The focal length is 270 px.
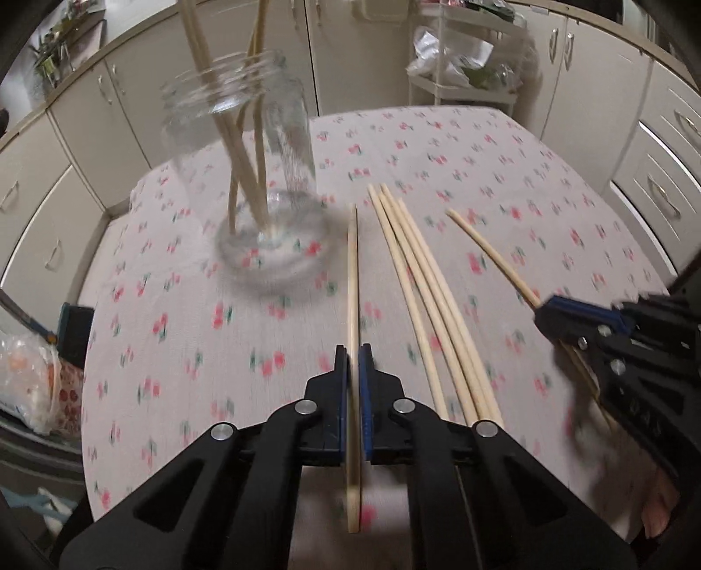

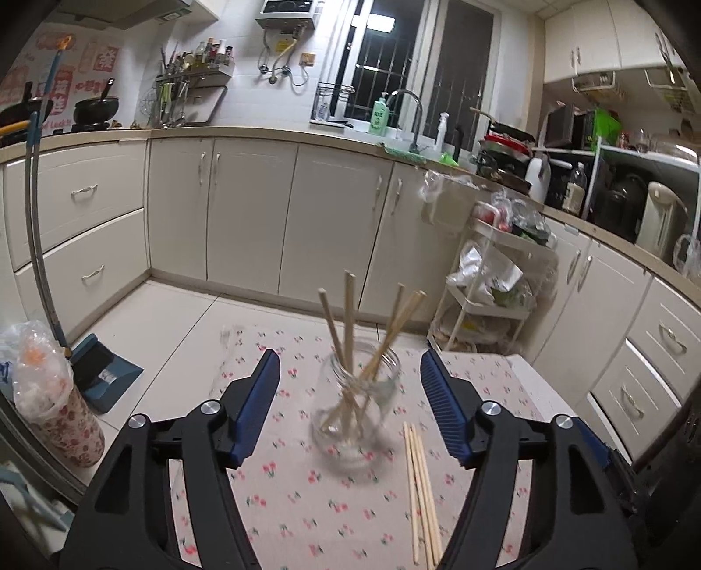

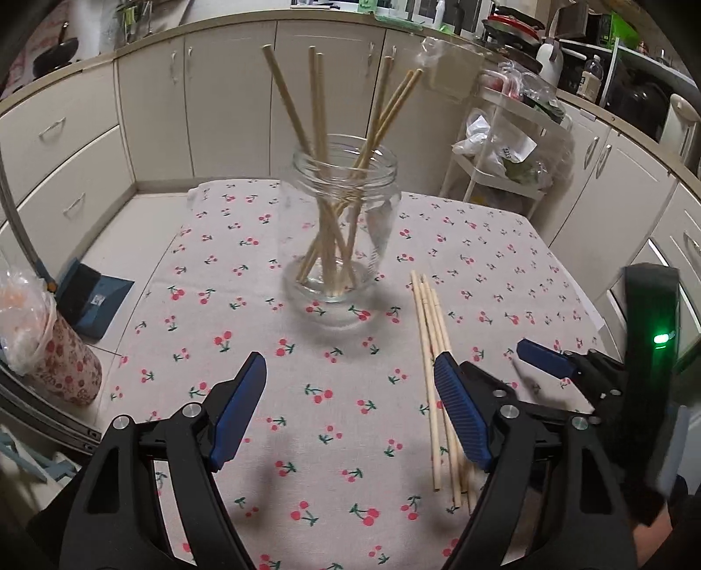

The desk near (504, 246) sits 319 mm from the camera.
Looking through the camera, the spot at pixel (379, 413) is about 166 mm away.
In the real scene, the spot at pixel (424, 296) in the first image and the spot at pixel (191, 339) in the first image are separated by 136 mm, point to point.
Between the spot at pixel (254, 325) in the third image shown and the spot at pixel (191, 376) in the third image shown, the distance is 63 mm.
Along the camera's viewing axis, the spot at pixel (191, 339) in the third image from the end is 136 mm out.
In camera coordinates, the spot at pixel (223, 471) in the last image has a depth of 120 mm.
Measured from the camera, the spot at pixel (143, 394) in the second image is 630 mm away.
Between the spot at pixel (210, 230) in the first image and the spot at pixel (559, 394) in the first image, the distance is 255 mm.
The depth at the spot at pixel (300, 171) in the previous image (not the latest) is 975 mm.
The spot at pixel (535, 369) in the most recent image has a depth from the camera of 200 mm.
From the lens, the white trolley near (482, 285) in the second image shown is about 888 mm away.
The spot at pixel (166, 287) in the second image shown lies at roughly 1169 mm from the camera.
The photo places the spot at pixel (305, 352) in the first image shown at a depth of 132 mm.
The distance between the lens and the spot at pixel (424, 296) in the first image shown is 145 mm.
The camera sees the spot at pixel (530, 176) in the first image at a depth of 207 mm.
